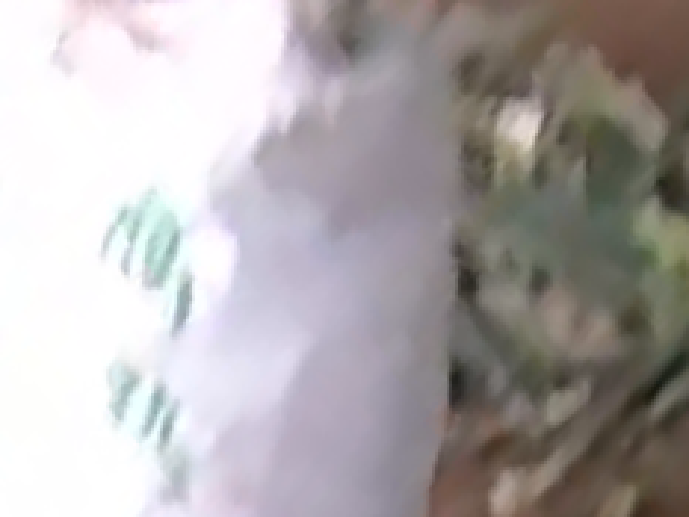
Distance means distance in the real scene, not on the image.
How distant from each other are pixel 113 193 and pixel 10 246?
0.399 feet

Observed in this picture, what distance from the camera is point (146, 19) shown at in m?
1.642

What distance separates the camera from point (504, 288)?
2.915m

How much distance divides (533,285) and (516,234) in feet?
0.276

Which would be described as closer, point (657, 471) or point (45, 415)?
point (45, 415)

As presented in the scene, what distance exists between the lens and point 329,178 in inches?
65.02

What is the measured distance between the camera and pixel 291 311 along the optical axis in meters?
1.683

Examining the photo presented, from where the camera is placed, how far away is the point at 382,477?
1.784m

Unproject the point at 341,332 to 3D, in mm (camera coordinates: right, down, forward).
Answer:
(-2, 55, 1710)

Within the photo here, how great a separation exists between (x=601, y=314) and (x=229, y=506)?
1278 mm

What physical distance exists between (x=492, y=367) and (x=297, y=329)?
1074 millimetres

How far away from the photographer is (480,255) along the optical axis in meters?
2.960

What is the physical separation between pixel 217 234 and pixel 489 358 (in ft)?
3.766

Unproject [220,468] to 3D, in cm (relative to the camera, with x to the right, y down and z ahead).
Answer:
(-9.2, 15.5, 170.1)

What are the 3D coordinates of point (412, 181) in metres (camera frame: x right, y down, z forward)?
(0.050, -0.056, 1.675)

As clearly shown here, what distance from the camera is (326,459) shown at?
174.5 centimetres

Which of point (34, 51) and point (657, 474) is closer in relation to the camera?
point (34, 51)

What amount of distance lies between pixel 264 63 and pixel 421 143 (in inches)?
5.25

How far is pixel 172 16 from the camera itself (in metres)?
1.629

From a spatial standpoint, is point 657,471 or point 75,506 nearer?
point 75,506

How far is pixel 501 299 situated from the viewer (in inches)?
113.94
